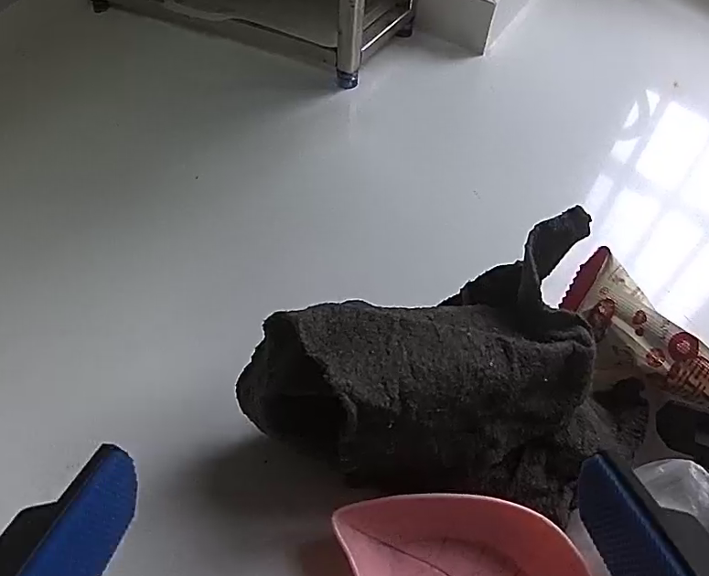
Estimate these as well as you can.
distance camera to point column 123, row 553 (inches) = 6
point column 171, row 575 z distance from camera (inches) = 6
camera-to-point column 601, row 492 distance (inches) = 4
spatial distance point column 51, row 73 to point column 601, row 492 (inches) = 14
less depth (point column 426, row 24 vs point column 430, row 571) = point column 430, row 571
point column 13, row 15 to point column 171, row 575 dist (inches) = 14
